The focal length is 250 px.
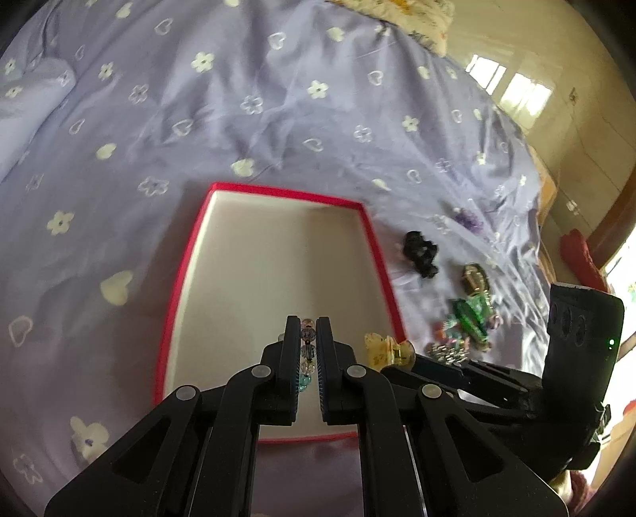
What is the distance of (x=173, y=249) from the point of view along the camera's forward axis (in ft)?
0.758

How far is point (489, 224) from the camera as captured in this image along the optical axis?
586 millimetres

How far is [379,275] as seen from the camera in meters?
0.272

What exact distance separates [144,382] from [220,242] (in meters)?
0.171

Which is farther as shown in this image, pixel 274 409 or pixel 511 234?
pixel 511 234

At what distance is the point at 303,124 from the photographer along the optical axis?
43.3 cm

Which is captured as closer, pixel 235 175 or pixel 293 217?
pixel 293 217

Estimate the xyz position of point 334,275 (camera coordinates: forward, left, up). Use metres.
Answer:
(0.278, -0.031, -0.015)

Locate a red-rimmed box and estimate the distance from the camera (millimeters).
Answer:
(187, 275), 220 millimeters

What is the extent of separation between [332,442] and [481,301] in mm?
317

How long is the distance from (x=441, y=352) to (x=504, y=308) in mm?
238

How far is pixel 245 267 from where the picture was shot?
25.5cm

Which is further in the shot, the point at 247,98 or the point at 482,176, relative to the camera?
the point at 482,176

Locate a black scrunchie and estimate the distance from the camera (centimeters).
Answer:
(421, 251), 32.7 centimeters

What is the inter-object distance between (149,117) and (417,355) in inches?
20.50

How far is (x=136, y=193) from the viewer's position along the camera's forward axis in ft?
0.832

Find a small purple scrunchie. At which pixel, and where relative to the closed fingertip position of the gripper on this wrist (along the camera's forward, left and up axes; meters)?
[469, 219], offset (0.323, -0.363, 0.129)

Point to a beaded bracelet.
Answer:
(307, 350)

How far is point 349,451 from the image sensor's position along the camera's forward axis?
5.49 inches

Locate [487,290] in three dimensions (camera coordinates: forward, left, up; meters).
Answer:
(0.342, -0.315, -0.049)

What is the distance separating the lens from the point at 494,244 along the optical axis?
1.670 ft
